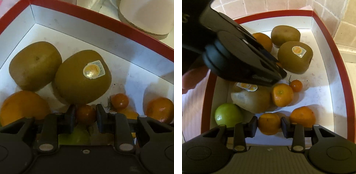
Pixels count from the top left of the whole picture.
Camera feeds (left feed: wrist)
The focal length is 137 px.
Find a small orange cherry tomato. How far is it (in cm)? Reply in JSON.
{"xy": [86, 114], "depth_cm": 14.0}
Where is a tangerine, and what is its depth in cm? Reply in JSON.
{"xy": [160, 109], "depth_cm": 15.4}
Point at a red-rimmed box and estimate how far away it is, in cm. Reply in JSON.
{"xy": [122, 24], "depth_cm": 15.8}
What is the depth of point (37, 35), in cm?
21.5
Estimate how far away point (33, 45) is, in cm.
15.7
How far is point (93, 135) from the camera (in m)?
0.161
